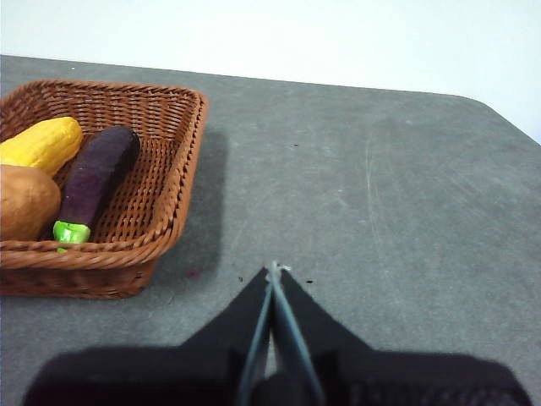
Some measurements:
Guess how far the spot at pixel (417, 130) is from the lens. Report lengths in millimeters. Close to 568mm.
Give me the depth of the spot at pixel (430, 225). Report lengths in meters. I'd say 0.370m.
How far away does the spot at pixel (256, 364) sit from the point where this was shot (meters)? Its depth is about 0.089m.
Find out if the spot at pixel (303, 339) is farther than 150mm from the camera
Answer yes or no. No.
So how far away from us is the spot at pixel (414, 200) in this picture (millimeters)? Close to 402mm.
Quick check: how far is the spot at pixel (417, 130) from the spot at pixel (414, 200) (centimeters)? I get 20.6cm.
